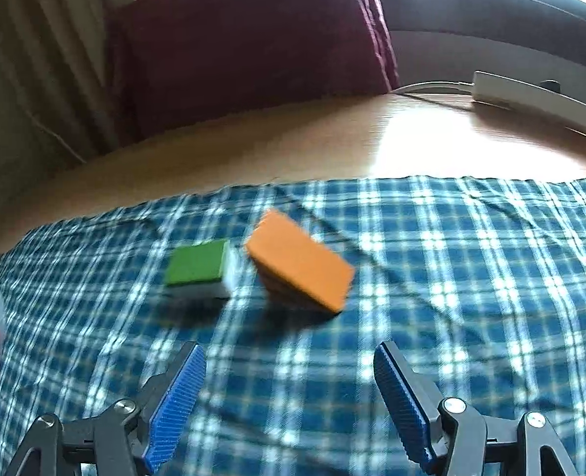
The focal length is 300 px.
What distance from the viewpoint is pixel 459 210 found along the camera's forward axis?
7.16 inches

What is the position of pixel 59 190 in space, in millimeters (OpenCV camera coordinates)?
(-384, -89, 384)

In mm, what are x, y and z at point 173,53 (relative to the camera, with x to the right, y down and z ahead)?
(-179, -287, 372)

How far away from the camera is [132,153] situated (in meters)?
0.38

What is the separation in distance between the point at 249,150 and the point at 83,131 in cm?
59.3

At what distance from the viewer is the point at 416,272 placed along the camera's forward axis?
15.7 centimetres

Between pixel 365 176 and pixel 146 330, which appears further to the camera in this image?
pixel 365 176

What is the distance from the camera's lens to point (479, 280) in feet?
0.47

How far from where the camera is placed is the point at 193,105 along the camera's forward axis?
424 millimetres

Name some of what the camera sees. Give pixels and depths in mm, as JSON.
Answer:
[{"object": "green block", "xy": [198, 261], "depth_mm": 168}]

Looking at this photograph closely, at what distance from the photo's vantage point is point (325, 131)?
289 millimetres

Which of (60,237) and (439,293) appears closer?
(439,293)

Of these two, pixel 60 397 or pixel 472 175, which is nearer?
pixel 60 397

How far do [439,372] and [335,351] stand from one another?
5.1cm

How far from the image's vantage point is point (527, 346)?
0.358ft

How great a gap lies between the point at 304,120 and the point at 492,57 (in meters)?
0.44

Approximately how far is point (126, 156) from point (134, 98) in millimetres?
155

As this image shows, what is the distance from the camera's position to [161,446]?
6.0cm
